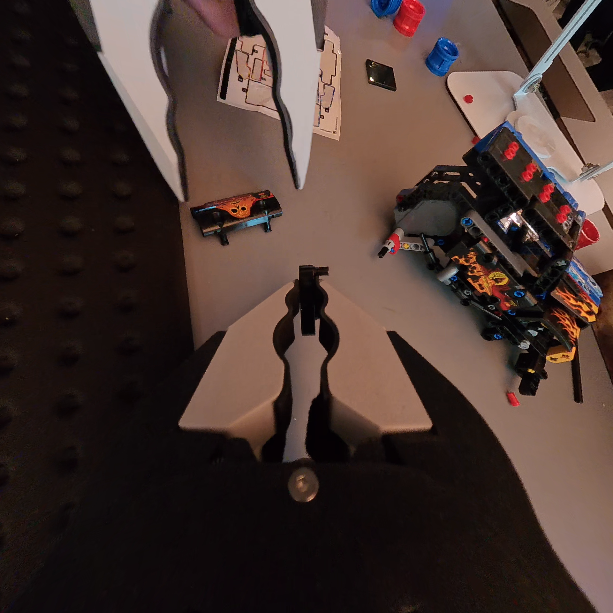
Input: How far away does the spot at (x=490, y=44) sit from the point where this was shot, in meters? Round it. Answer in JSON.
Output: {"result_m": 0.37}
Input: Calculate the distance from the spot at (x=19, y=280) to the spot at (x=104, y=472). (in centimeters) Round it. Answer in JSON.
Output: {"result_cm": 12}
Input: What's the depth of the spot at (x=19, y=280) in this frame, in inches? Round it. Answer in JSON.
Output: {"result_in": 5}
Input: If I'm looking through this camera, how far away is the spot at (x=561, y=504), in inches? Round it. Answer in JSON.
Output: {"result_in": 8}
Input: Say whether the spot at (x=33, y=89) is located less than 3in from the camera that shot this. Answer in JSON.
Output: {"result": false}
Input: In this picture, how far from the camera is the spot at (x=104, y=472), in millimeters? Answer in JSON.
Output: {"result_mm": 55}
